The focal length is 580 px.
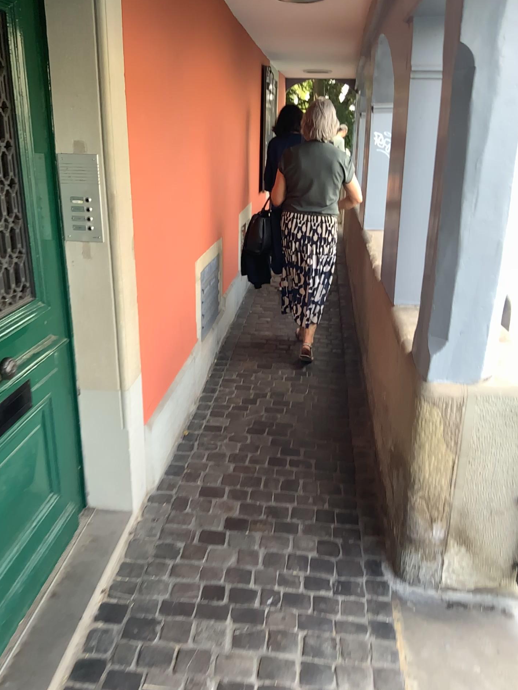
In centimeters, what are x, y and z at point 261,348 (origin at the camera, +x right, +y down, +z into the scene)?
(2, 3, 405)

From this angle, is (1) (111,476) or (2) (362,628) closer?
(2) (362,628)

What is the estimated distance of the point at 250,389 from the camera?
346cm

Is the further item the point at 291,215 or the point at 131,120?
the point at 291,215

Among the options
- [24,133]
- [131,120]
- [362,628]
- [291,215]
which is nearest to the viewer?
[24,133]

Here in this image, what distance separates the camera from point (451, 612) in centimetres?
194

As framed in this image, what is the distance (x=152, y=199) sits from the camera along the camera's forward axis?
2.25 metres

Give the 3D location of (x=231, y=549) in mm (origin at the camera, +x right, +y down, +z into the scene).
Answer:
(-101, 754, 2148)

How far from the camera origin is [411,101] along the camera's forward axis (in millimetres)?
2439

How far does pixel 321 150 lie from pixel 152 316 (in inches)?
74.1

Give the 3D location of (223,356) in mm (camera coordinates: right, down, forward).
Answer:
(-239, 79, 3907)

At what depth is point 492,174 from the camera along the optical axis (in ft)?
5.11

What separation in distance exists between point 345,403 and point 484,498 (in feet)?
4.99

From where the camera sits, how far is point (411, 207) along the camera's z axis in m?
2.48

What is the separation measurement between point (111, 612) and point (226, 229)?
124 inches

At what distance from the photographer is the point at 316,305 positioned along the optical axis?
3.81m

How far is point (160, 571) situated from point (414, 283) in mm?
1601

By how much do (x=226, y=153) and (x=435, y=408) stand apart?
10.1 feet

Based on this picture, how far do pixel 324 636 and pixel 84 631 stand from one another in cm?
73

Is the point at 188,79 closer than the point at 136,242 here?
No

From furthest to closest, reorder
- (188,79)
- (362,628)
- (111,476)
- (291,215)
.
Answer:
(291,215), (188,79), (111,476), (362,628)

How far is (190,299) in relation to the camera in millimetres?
3106

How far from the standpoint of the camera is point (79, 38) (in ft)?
5.62
